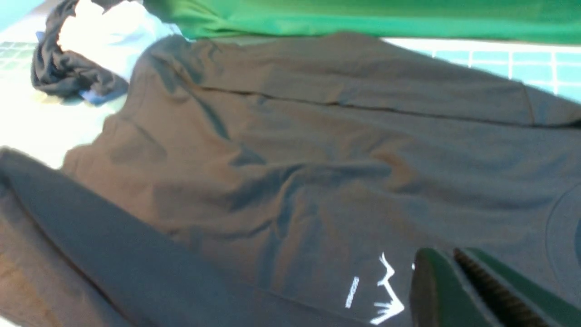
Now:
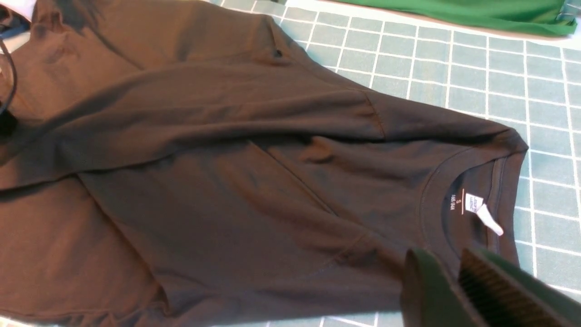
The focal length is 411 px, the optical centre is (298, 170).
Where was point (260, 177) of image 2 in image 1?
[349, 209]
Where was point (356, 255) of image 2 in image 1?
hidden
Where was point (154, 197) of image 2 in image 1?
[239, 231]
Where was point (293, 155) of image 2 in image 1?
[384, 185]
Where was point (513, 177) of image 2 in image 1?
out of view
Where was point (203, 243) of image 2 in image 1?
[289, 278]
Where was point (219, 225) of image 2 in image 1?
[306, 259]
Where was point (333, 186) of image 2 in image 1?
[433, 217]
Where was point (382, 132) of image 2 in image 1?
[487, 158]
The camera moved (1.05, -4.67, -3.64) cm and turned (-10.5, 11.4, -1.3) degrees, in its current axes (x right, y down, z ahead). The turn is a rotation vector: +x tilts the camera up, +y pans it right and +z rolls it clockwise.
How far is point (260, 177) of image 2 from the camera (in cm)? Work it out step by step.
In image 1: (349, 209)
Lens distortion: small
With the camera's turn undone = (349, 209) rotated by (10.5, -11.4, 1.3) degrees = (267, 133)
Shift in y = 133 - 177 = -44 px
Pixels from centre = 133 - 170 = -37 px
Depth = (focal length * move down - pixels from centre * move ahead) / shift = (411 * (-4.67) - (-37) * (-3.64)) / (-44) = (-1919.37 - 134.68) / (-44) = -2054.05 / (-44) = 46.7 cm
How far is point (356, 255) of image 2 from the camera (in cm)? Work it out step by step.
In image 1: hidden, so can't triangulate
Depth ~ 41.9 cm
